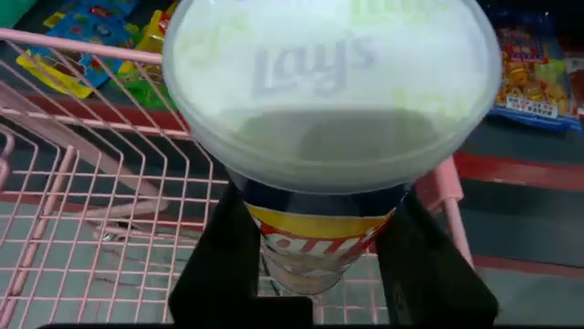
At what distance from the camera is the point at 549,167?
0.438 meters

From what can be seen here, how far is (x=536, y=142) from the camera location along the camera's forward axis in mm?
448

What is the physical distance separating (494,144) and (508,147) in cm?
2.2

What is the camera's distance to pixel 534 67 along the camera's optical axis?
0.475 meters

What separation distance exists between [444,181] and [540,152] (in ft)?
1.266

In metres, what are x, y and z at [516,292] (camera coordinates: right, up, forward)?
(0.721, -0.392, 0.960)

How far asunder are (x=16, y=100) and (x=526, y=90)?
2.135ft

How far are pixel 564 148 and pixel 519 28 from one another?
8.62 inches

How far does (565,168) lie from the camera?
0.441 meters

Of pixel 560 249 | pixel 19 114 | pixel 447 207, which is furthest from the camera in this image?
pixel 560 249

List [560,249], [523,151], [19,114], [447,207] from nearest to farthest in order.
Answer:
[447,207] → [19,114] → [523,151] → [560,249]

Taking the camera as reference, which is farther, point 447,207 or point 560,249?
point 560,249

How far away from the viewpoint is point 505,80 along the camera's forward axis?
1.506ft

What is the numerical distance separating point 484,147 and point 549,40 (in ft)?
0.825

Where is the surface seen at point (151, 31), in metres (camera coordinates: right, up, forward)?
(-0.229, 0.225, 0.473)

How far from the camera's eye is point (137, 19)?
51.4cm

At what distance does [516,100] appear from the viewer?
0.445m

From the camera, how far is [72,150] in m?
0.369

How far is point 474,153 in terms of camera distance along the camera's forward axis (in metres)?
0.435

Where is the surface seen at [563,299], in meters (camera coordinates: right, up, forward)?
(0.858, -0.405, 0.950)

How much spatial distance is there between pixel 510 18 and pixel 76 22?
733 mm

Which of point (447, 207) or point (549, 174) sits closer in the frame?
point (447, 207)

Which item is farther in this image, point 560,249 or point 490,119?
point 560,249
